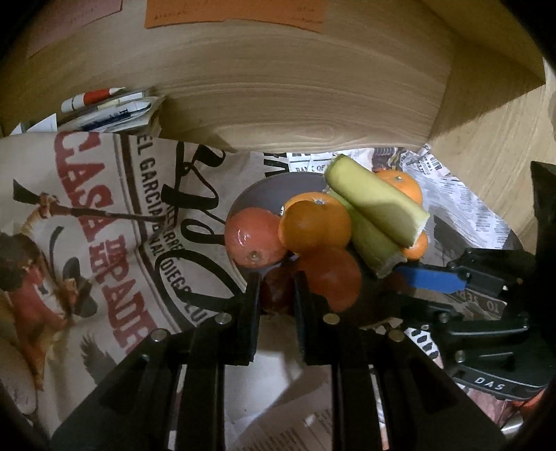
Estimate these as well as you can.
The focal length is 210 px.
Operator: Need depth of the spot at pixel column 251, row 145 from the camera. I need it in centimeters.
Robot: About 27.0 centimeters.
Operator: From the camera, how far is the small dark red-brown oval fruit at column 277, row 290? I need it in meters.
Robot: About 0.111 meters.
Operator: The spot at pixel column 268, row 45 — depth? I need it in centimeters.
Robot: About 17.8 centimeters.
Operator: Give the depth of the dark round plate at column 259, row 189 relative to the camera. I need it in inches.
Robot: About 8.9 inches.
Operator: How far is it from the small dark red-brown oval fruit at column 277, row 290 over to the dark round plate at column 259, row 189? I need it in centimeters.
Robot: About 13.7 centimeters.
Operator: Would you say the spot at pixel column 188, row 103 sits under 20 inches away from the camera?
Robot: Yes.
